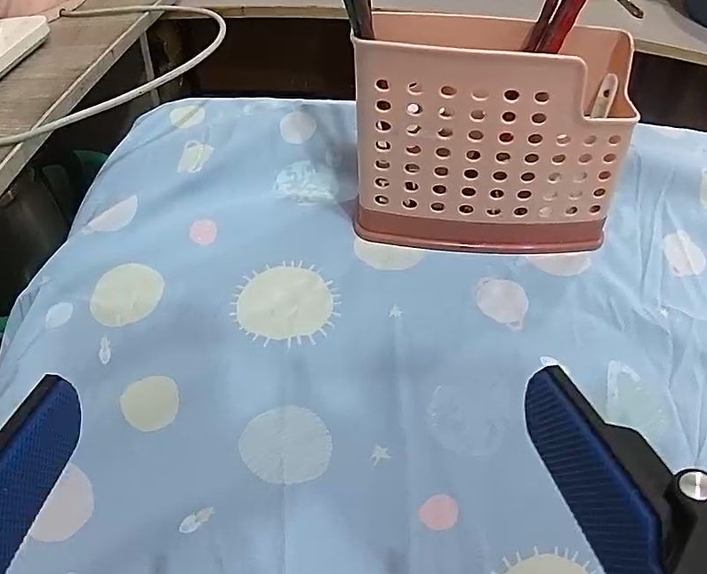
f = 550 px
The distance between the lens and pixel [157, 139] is 44 cm.
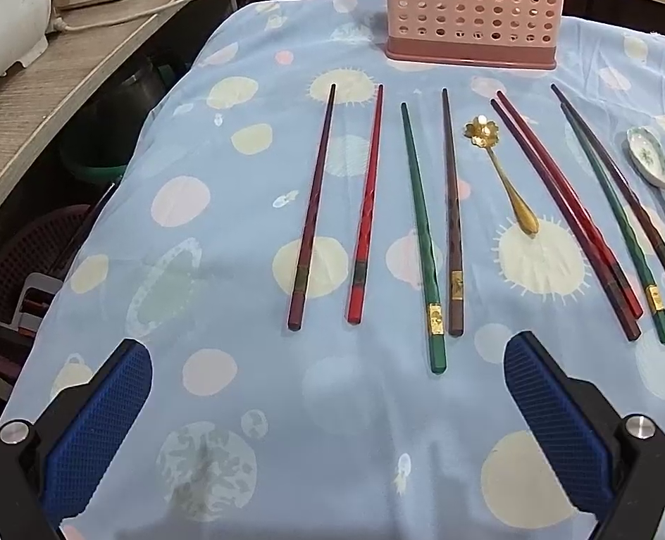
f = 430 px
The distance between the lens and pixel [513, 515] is 17 cm.
